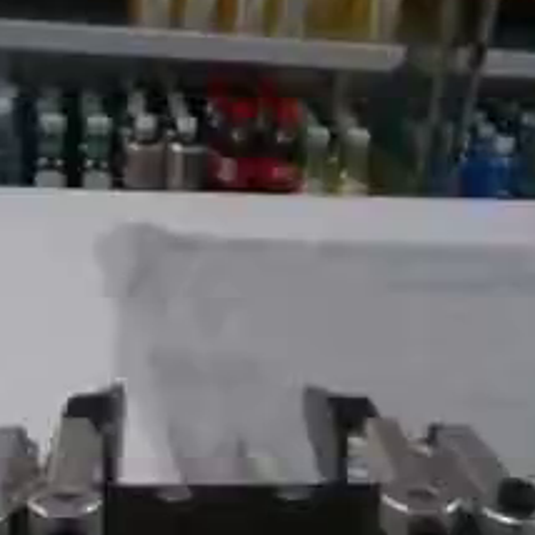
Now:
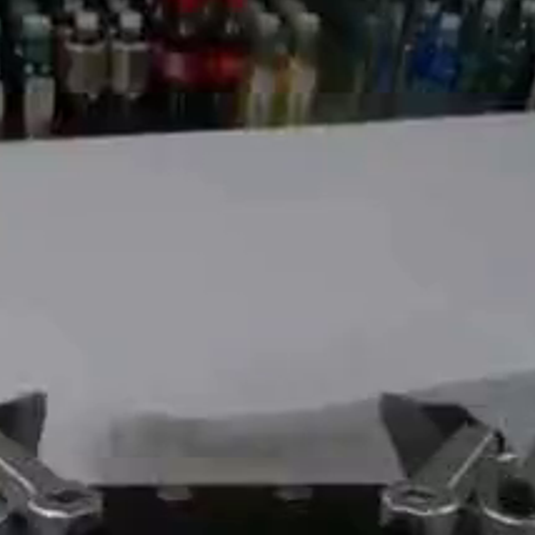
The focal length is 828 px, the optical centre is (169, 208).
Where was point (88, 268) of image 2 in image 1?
[19, 282]
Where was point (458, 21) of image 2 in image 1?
[513, 142]
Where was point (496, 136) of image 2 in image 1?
[445, 216]
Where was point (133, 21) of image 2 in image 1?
[188, 125]
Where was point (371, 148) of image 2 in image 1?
[317, 216]
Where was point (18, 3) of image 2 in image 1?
[85, 104]
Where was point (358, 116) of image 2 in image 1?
hidden
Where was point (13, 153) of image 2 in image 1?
out of view
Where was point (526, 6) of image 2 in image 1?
out of view
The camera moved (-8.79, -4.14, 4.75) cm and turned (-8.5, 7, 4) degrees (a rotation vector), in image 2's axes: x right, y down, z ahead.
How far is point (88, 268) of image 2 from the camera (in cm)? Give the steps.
Match in image 1: (19, 282)
Lens distortion: small
Corrected for the turn = (19, 282) rotated by (8.5, -7, -4) degrees = (-86, 173)
Shift in x = -86 − 88 = -174 px
Pixels from centre = -86 − 169 = -255 px
Depth = (focal length × move right − pixels from centre × move ahead) / shift = (828 × (-8.79) − (-255) × 4.75) / (-174) = (-7278.12 − (-1211.25)) / (-174) = -6066.87 / (-174) = 34.9 cm
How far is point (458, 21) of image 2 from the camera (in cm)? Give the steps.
Match in image 1: (513, 142)
Lens distortion: small
Corrected for the turn = (513, 142) rotated by (8.5, -7, -4) degrees = (397, 1)
Shift in x = 397 − 458 = -61 px
Pixels from centre = 397 − 169 = 228 px
Depth = (focal length × move right − pixels from centre × move ahead) / shift = (828 × (-8.79) − 228 × 4.75) / (-61) = (-7278.12 − 1083) / (-61) = -8361.12 / (-61) = 137.1 cm
